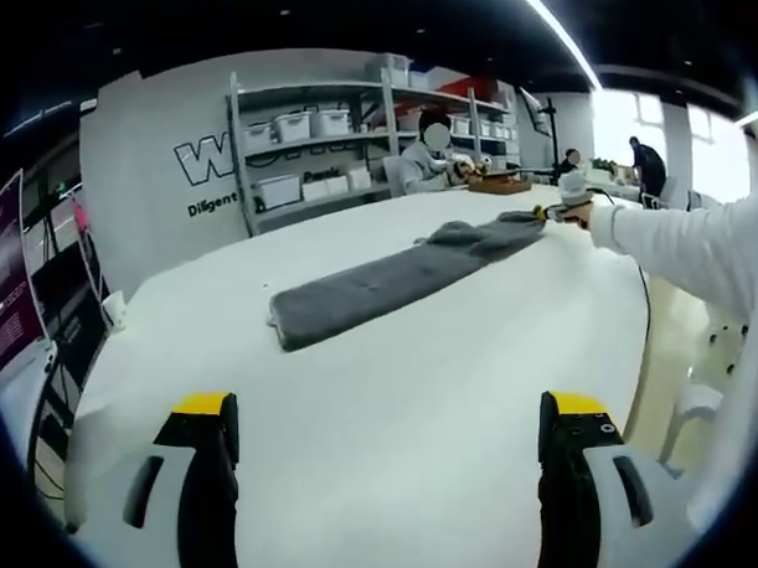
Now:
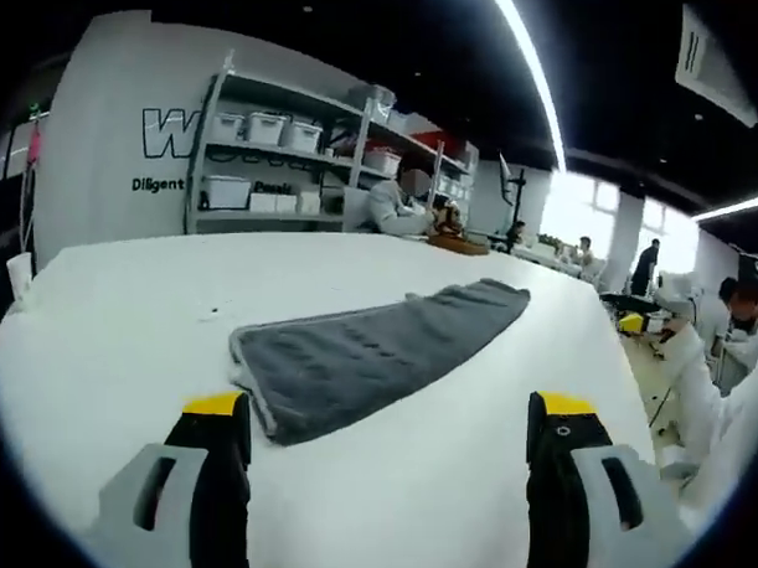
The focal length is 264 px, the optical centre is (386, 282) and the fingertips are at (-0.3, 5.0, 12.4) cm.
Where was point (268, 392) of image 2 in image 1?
[285, 324]
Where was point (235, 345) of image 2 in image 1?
[272, 303]
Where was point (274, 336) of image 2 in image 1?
[298, 292]
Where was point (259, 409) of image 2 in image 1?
[279, 336]
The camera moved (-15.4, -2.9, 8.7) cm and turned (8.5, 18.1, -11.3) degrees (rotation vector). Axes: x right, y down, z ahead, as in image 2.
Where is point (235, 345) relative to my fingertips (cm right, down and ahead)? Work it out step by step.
Same point in image 1: (272, 303)
Lens distortion: too large to triangulate
Depth by eye ≈ 23.9 cm
Right of the camera ≈ -15.9 cm
Down from the camera ≈ 6.7 cm
Offset = (right, down, depth) - fingertips = (-15.9, 6.7, 23.9) - (-0.3, 5.0, 12.4) = (-15.6, 1.7, 11.5) cm
Between the fingers? no
